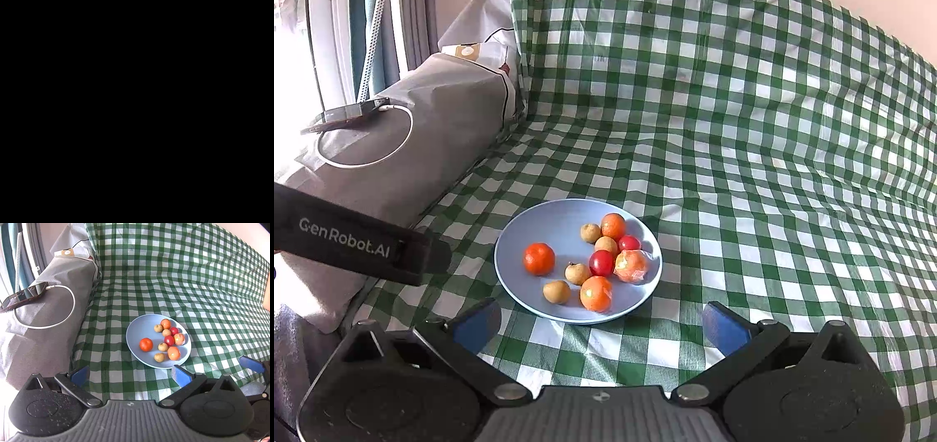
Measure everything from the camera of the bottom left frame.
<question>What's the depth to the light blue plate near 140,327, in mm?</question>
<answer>377 mm</answer>
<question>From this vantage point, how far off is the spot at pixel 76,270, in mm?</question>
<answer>333 mm</answer>
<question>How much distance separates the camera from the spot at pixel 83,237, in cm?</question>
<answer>44.0 cm</answer>
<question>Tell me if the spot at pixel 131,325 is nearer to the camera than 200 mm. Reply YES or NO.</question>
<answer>NO</answer>
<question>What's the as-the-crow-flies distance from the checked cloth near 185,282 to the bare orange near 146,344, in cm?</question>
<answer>48.7 cm</answer>
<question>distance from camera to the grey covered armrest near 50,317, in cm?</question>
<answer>22.1 cm</answer>
